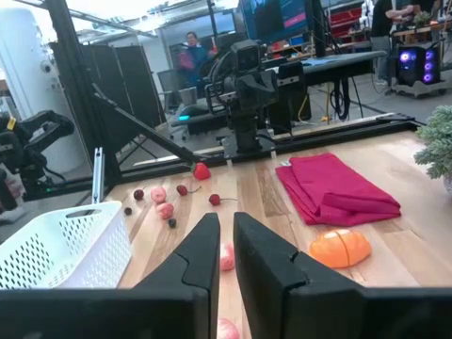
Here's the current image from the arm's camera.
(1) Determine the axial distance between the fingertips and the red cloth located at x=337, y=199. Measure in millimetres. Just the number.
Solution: 290
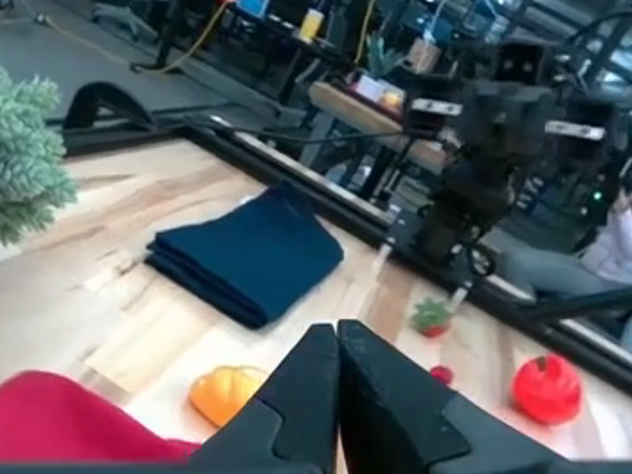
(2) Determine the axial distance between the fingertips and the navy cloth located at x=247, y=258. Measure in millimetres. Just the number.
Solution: 391
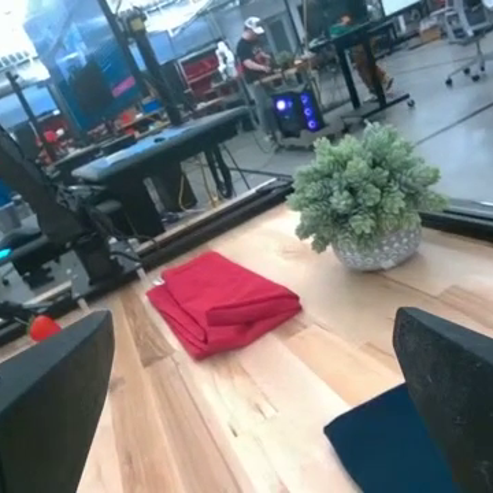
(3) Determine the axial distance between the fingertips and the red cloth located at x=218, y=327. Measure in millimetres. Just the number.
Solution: 304
